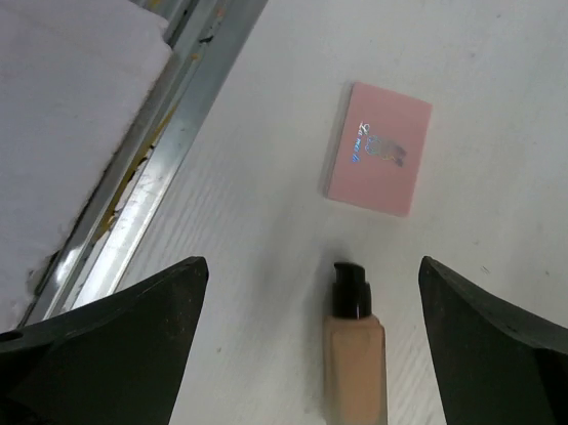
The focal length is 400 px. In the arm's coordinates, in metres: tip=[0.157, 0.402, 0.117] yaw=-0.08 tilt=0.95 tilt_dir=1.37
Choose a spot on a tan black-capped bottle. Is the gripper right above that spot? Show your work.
Tan black-capped bottle: pixel (354, 376)
Where the gripper would land: (290, 258)
Error right in the picture ≈ 0.033 m
Error up in the picture ≈ -0.064 m
Picture right, in the arm's axes = (cos(yaw), sin(yaw)) = (cos(-0.08), sin(-0.08)) = (0.997, -0.080)
Picture up, in the arm's axes = (-sin(yaw), cos(yaw)) = (0.080, 0.997)
Move = error right · picture right + error up · picture up = 0.033 · (0.997, -0.080) + (-0.064) · (0.080, 0.997) = (0.028, -0.066) m
Target = tip + move = (0.157, 0.402) + (0.028, -0.066) = (0.185, 0.336) m
Distance to move = √(0.028² + (-0.066)²) = 0.072 m
Lined up (within 0.02 m)? 0.072 ≥ 0.02, so no
